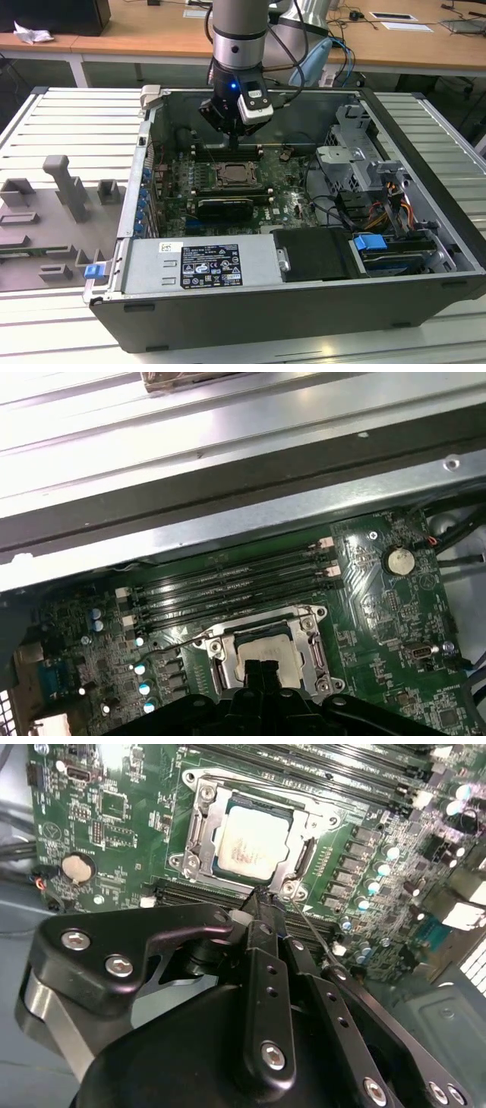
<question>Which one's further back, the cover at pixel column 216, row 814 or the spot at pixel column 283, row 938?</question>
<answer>That's the cover at pixel column 216, row 814.</answer>
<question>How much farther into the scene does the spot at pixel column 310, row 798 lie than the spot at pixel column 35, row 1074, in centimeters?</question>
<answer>Estimated 4.9 cm.</answer>
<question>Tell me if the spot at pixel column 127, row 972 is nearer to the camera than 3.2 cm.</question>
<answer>no</answer>
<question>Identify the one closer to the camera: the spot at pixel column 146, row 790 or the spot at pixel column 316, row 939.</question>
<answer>It looks like the spot at pixel column 146, row 790 is nearer.</answer>
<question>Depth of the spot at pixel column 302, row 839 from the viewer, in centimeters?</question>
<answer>The camera is 19.7 cm from the spot at pixel column 302, row 839.</answer>
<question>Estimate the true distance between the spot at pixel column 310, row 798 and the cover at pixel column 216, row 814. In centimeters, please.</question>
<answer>Approximately 5.9 cm.</answer>
